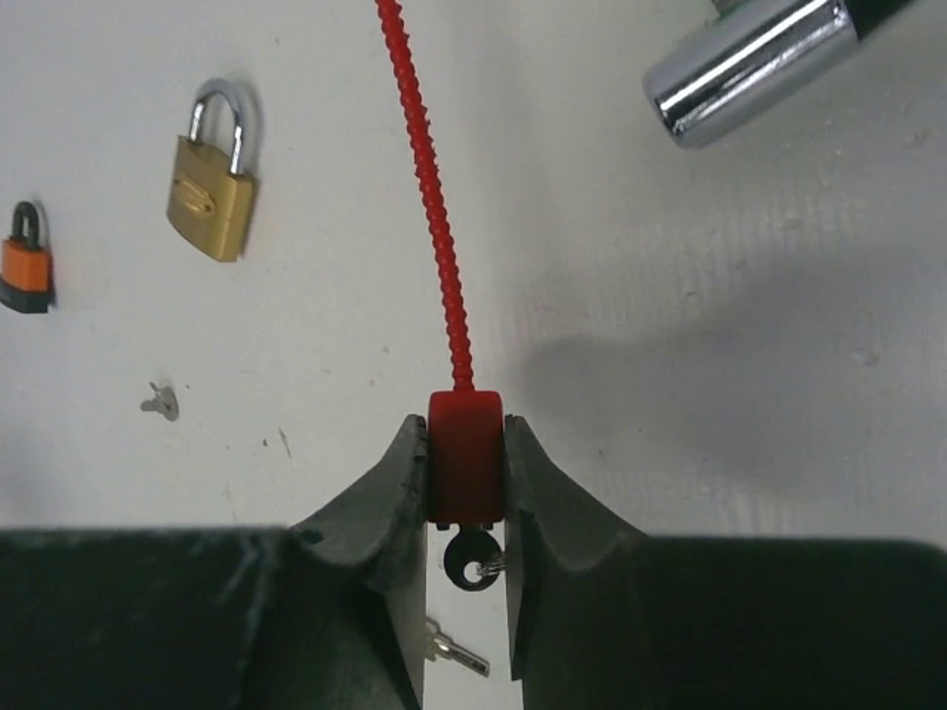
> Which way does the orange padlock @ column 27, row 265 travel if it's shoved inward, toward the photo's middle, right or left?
right
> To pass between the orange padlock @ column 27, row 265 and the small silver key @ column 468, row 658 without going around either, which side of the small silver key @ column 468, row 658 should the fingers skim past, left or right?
left
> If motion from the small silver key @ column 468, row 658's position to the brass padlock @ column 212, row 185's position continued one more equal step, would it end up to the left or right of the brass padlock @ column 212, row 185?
left
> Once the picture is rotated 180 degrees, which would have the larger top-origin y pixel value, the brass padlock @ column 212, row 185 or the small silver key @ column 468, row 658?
the brass padlock
